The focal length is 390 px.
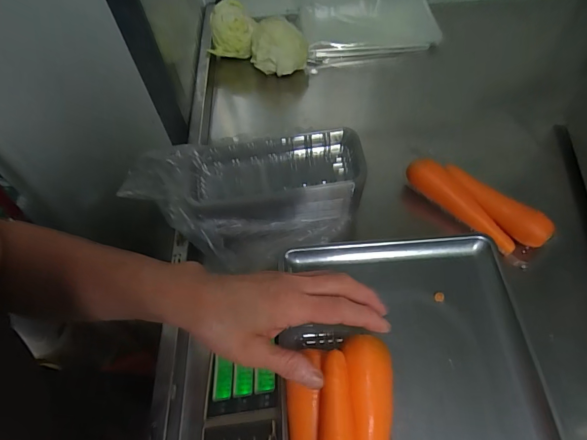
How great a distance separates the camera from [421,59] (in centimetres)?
83.6

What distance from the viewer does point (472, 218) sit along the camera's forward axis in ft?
1.89

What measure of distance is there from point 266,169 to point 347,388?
0.35 m

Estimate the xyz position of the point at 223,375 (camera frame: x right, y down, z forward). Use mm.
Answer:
(-84, 187, 463)

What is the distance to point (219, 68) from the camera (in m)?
0.89

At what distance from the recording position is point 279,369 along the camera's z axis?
0.29 meters

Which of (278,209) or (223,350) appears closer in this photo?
(223,350)

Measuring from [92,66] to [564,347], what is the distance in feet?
2.56

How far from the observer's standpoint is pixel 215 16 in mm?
822

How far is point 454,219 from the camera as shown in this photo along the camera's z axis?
0.59 meters

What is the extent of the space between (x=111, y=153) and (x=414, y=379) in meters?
0.63

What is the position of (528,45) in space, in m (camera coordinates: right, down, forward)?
(0.555, -0.412, 0.933)

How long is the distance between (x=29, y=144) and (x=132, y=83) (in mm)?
221

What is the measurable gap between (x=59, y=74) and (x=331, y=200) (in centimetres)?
46.3

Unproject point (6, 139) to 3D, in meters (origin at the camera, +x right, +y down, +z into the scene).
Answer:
(-0.487, -0.136, 0.677)

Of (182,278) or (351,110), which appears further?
(351,110)

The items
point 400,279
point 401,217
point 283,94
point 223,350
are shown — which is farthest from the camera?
point 283,94

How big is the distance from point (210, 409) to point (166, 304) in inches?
8.02

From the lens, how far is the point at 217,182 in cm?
57.4

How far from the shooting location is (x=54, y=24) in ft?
1.86

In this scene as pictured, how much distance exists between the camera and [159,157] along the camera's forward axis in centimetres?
53.5

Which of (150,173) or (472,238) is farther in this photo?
(150,173)

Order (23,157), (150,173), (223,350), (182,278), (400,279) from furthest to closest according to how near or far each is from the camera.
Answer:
(23,157) > (150,173) > (400,279) > (182,278) > (223,350)
